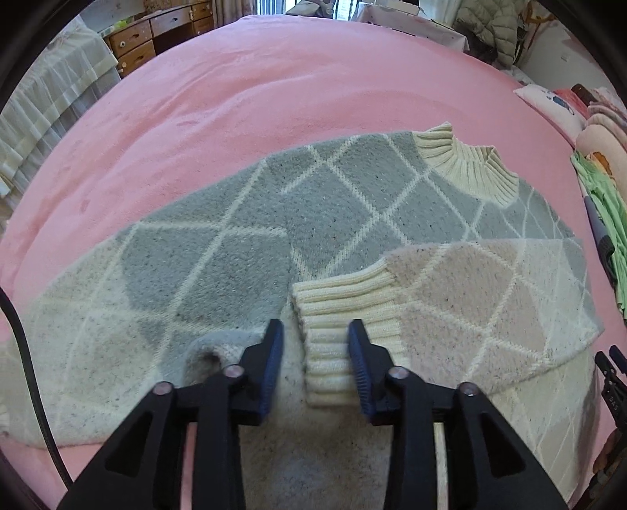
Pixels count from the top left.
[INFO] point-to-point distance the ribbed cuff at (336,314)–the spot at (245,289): 5.7 cm
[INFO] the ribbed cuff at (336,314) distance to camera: 13.2 cm
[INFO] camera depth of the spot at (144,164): 19.0 cm
